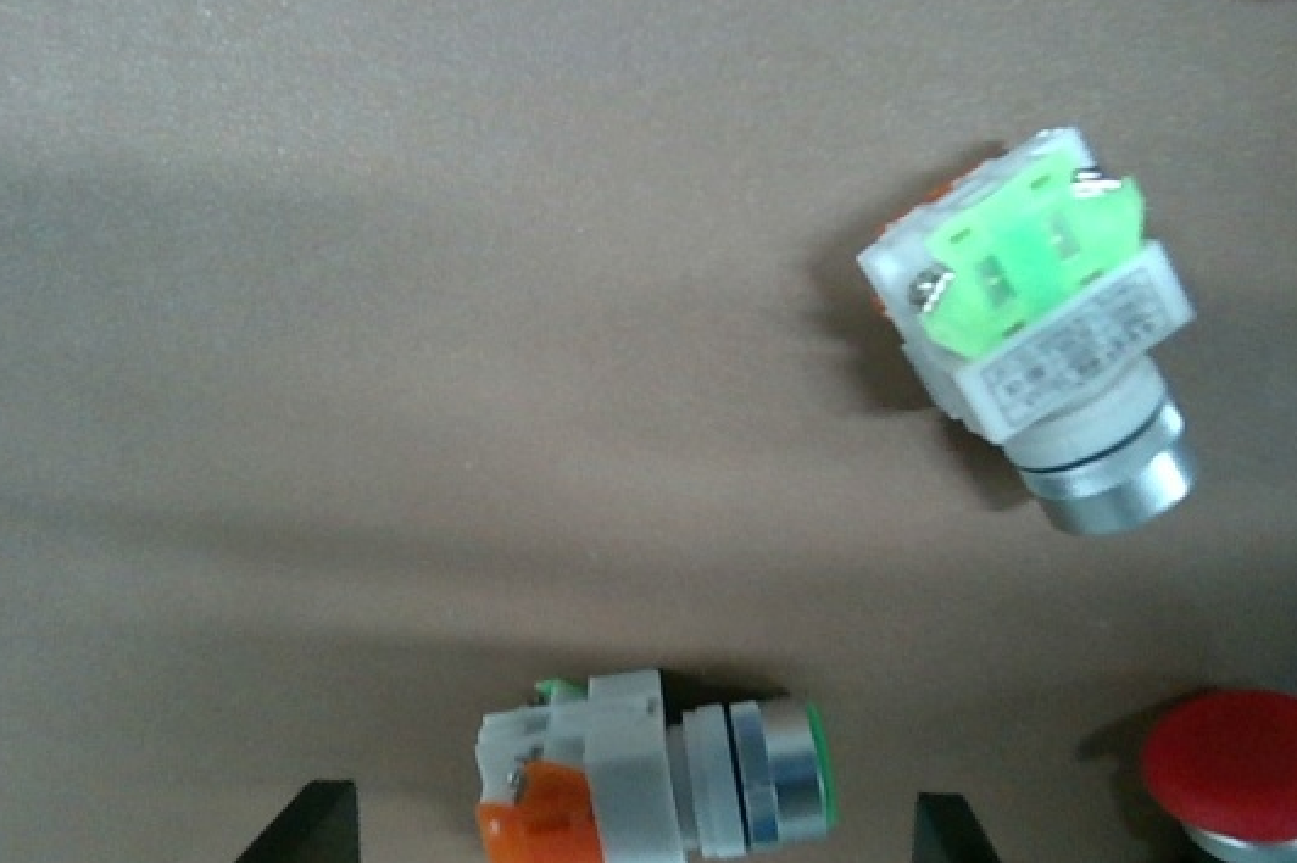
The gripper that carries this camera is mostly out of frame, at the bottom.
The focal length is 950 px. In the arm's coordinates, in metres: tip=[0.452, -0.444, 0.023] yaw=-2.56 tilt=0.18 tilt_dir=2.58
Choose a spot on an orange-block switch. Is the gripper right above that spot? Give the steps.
Orange-block switch: pixel (632, 800)
Going straight down, the gripper lands at: (638, 848)
Offset right in the picture ≈ -0.001 m
Offset up in the picture ≈ 0.011 m
Picture right, in the arm's axes = (cos(yaw), sin(yaw)) = (cos(-2.56), sin(-2.56)) = (-0.836, -0.549)
Picture up, in the arm's axes = (-sin(yaw), cos(yaw)) = (0.549, -0.836)
Move = offset right * picture right + offset up * picture up = -0.001 * (-0.836, -0.549) + 0.011 * (0.549, -0.836) = (0.007, -0.009) m
Goal = tip + move = (0.452, -0.444) + (0.007, -0.009) = (0.459, -0.453) m
Length of the move = sqrt(0.007^2 + (-0.009)^2) = 0.011 m
Lined up (within 0.02 m)? 0.011 < 0.02, so yes
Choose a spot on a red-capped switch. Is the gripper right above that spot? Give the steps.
Red-capped switch: pixel (1256, 786)
Going straight down, the gripper lands at: (638, 848)
Offset right in the picture ≈ 0.113 m
Offset up in the picture ≈ 0.005 m
Picture right, in the arm's axes = (cos(yaw), sin(yaw)) = (cos(-2.56), sin(-2.56)) = (-0.836, -0.549)
Picture up, in the arm's axes = (-sin(yaw), cos(yaw)) = (0.549, -0.836)
Move = offset right * picture right + offset up * picture up = 0.113 * (-0.836, -0.549) + 0.005 * (0.549, -0.836) = (-0.092, -0.066) m
Goal = tip + move = (0.452, -0.444) + (-0.092, -0.066) = (0.360, -0.510) m
Length of the move = sqrt((-0.092)^2 + (-0.066)^2) = 0.113 m
Lined up (within 0.02 m)? 0.113 >= 0.02, so no
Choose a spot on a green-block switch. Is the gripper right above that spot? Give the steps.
Green-block switch: pixel (1034, 337)
Going straight down, the gripper lands at: (638, 848)
Offset right in the picture ≈ 0.061 m
Offset up in the picture ≈ 0.088 m
Picture right, in the arm's axes = (cos(yaw), sin(yaw)) = (cos(-2.56), sin(-2.56)) = (-0.836, -0.549)
Picture up, in the arm's axes = (-sin(yaw), cos(yaw)) = (0.549, -0.836)
Move = offset right * picture right + offset up * picture up = 0.061 * (-0.836, -0.549) + 0.088 * (0.549, -0.836) = (-0.003, -0.107) m
Goal = tip + move = (0.452, -0.444) + (-0.003, -0.107) = (0.449, -0.551) m
Length of the move = sqrt((-0.003)^2 + (-0.107)^2) = 0.107 m
Lined up (within 0.02 m)? 0.107 >= 0.02, so no
